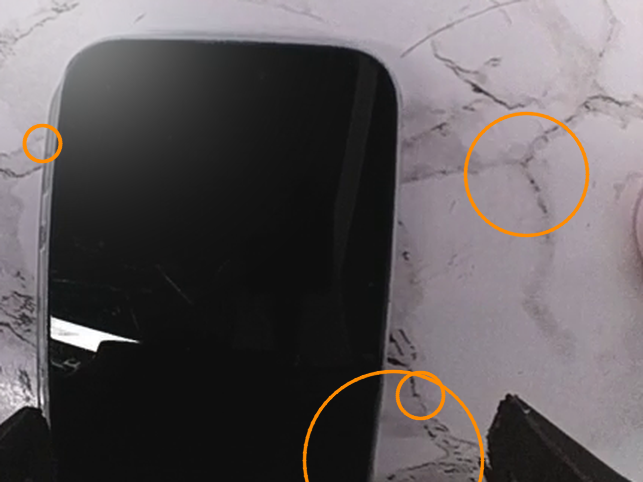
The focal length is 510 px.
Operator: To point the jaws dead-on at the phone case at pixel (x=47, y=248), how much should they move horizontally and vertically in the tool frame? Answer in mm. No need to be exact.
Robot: left: 46 millimetres, then up: 32 millimetres
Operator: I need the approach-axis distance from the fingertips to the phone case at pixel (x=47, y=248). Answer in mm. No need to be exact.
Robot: 21 millimetres
